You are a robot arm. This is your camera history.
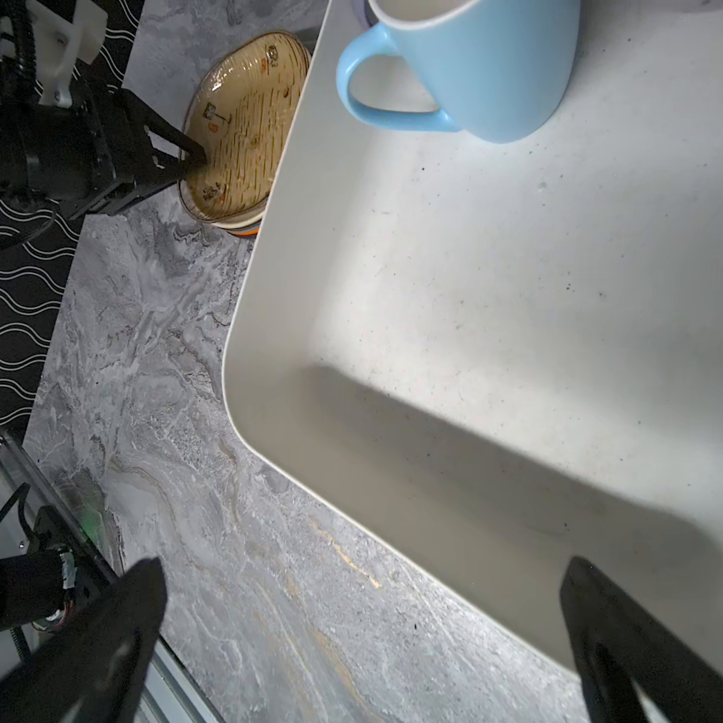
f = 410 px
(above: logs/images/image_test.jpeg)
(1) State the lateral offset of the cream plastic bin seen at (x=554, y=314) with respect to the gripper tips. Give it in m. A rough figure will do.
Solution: 0.10 right
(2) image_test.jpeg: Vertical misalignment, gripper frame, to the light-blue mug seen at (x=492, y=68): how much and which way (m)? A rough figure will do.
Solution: 0.11 up
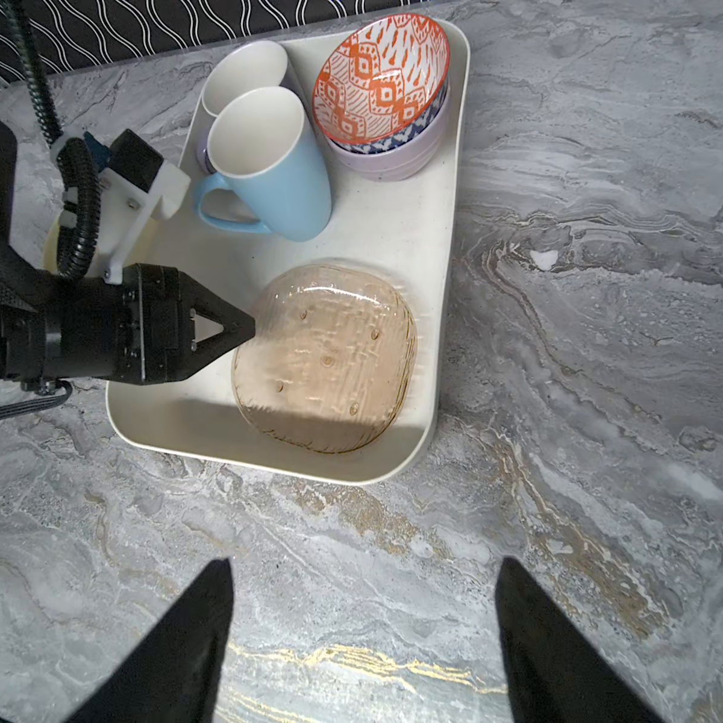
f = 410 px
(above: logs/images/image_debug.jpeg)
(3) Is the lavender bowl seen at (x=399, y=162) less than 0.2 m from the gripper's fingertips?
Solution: No.
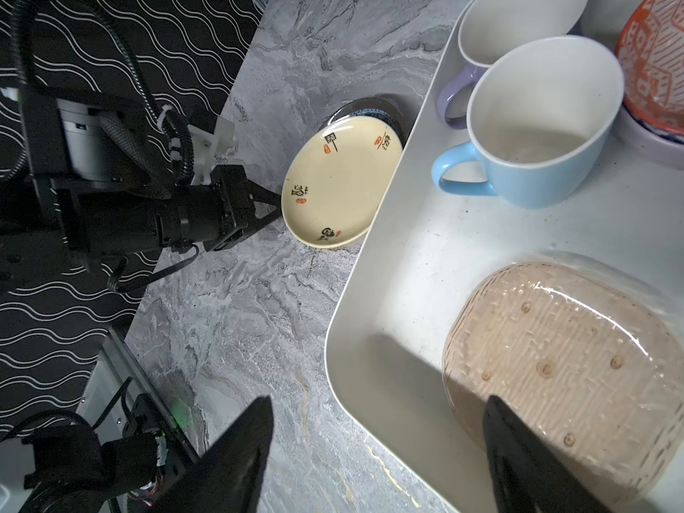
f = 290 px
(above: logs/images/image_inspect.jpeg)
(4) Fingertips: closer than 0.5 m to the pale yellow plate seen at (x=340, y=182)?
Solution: Yes.
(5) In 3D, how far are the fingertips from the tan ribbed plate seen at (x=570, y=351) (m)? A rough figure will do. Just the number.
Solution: 0.20
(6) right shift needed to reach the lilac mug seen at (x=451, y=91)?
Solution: Yes.
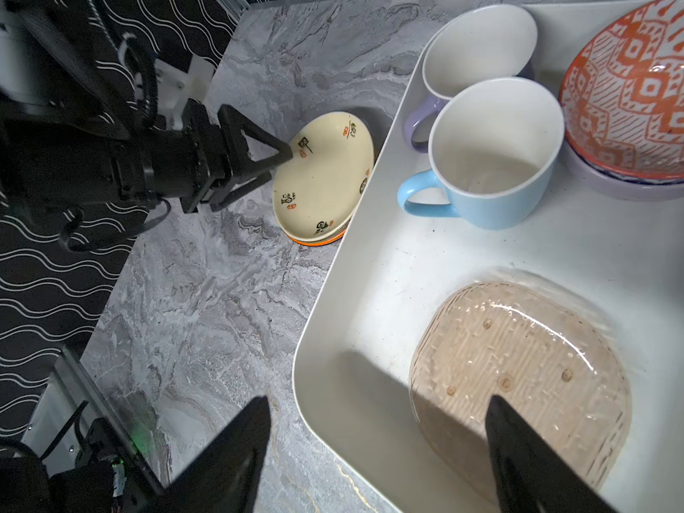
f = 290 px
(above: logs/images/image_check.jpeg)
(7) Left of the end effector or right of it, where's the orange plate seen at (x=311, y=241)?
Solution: left
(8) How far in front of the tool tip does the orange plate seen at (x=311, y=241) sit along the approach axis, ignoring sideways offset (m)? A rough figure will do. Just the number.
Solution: 0.24
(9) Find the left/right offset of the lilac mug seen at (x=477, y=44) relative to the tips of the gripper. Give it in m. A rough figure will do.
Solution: 0.09 right
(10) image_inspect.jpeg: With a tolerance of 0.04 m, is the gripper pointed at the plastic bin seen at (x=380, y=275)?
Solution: No.
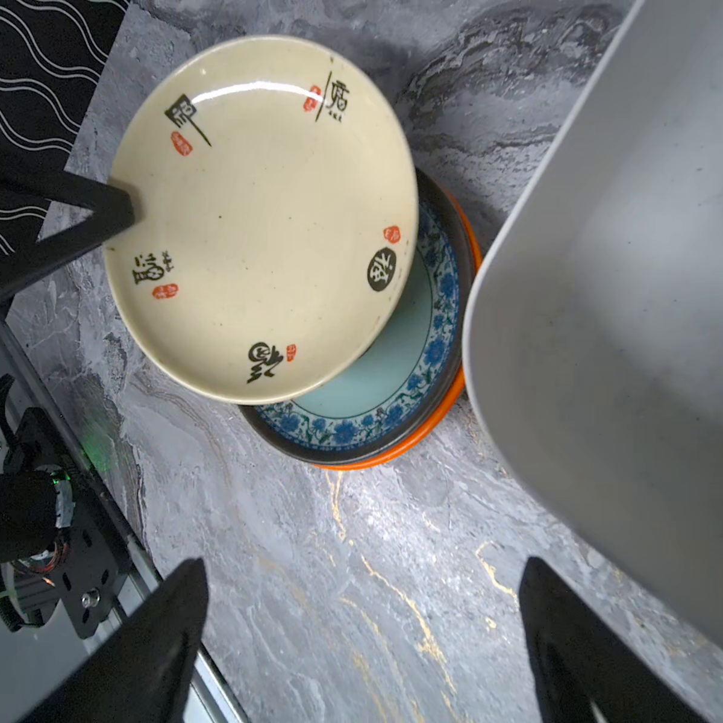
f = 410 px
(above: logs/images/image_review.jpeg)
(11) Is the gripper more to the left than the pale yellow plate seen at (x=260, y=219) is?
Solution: No.
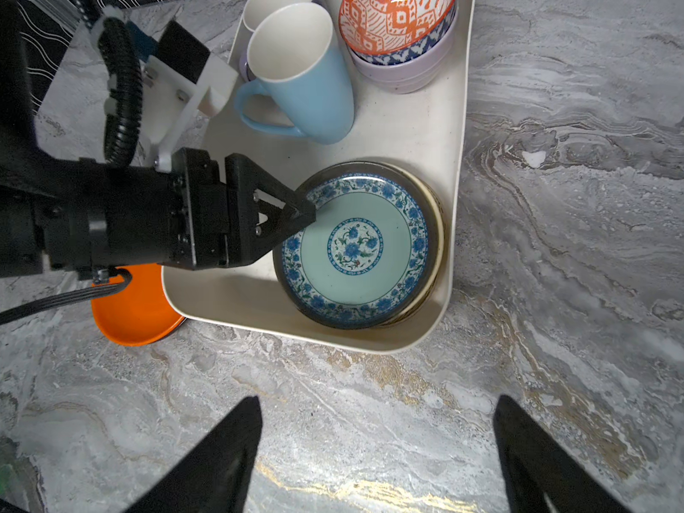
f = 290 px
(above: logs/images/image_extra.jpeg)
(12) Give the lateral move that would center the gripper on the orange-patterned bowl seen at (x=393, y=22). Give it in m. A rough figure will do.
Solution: 0.02 right
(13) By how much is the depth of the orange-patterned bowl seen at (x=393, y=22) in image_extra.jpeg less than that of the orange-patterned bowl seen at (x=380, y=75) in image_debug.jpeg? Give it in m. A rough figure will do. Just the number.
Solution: 0.10
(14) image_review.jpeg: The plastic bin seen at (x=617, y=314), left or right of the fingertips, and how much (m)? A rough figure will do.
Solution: 0.11 right
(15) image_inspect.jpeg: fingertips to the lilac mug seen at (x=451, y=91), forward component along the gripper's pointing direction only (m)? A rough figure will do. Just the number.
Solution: 0.21
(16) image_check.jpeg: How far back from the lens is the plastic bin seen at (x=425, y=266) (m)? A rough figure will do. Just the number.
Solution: 0.29
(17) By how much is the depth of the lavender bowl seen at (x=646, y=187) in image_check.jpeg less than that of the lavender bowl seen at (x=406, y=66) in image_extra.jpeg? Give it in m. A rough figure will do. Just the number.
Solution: 0.09
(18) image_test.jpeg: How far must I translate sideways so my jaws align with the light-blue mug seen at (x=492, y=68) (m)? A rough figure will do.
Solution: 0.06 right
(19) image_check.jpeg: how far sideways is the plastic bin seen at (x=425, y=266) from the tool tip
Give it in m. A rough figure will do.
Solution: 0.05 right
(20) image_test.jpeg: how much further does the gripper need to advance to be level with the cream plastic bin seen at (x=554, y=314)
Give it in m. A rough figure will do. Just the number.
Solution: 0.14
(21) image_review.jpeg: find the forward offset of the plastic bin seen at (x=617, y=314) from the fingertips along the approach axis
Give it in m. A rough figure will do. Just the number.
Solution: 0.09
